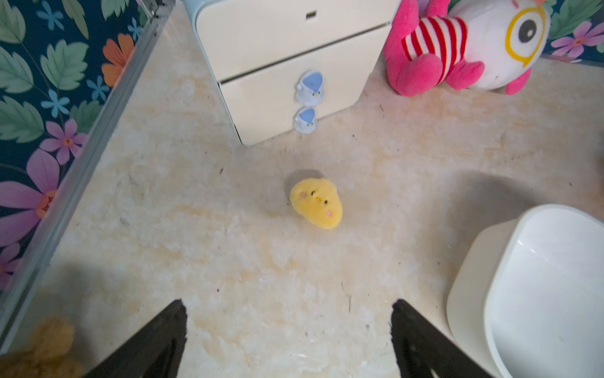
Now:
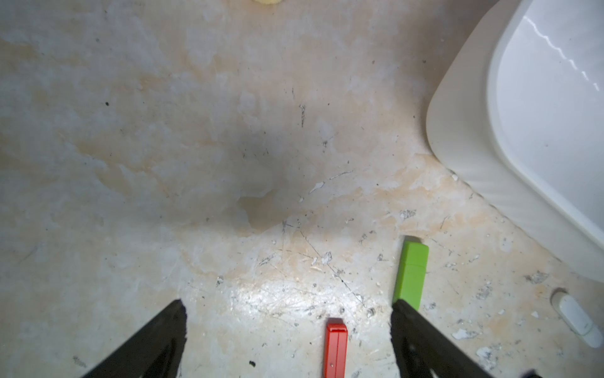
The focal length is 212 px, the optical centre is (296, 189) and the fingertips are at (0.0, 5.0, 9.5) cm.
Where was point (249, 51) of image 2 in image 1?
[312, 255]
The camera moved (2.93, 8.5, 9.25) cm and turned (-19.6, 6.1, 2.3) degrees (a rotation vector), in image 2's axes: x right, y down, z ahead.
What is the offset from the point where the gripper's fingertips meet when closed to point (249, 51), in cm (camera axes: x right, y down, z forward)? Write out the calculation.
In image 1: (312, 255)
Lens distortion: small, but non-square pixels can throw off triangulation
Depth ≈ 16.5 cm
Right of the camera ≈ -3.7 cm
Down from the camera ≈ -10.0 cm
From the fingertips = (right, down, depth) - fingertips = (-3.7, -10.0, 16.5) - (0.0, 5.0, 9.5) = (-3.7, -15.0, 7.0) cm
Is that point where the fingertips would close? no
